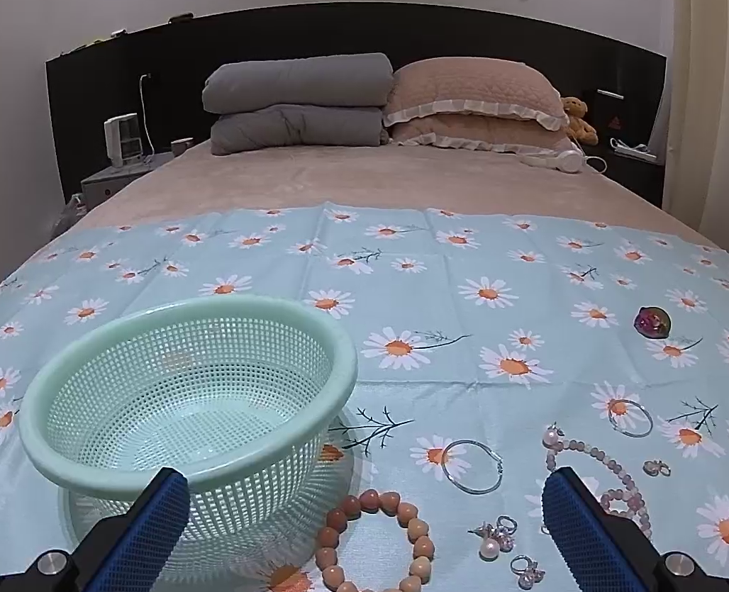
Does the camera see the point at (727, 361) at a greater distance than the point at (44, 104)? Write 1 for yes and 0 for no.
0

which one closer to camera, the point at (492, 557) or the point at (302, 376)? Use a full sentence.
In the comparison between the point at (492, 557) and the point at (302, 376), the closer to the camera is the point at (492, 557).

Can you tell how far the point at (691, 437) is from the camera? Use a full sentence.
Measured from the camera, the point at (691, 437) is 0.276 m away.

